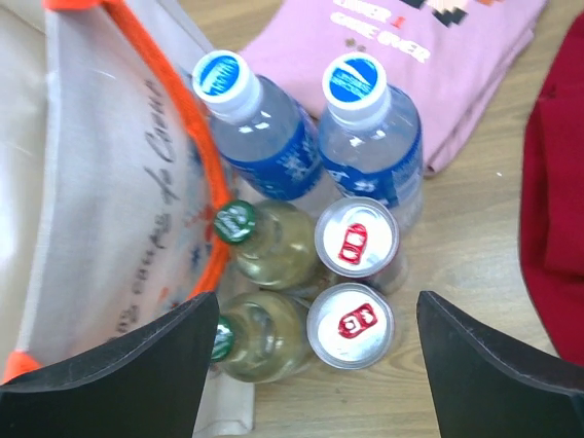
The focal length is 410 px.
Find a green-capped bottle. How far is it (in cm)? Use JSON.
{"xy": [261, 343], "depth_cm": 24.6}
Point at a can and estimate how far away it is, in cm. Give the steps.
Location: (357, 231)
Edges: (350, 278), (381, 204)
Apparent span = √((381 - 350)² + (278 - 204)²) = 80 px
Physical span ≈ 5.0 cm
Distance from the camera = focal length · physical span / apparent span = 410 · 5.0 / 80 = 25.6 cm
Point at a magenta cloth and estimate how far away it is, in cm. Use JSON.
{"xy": [448, 57], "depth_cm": 38.2}
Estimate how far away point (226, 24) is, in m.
0.48
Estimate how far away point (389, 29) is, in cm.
39.9
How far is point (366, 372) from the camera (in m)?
0.36
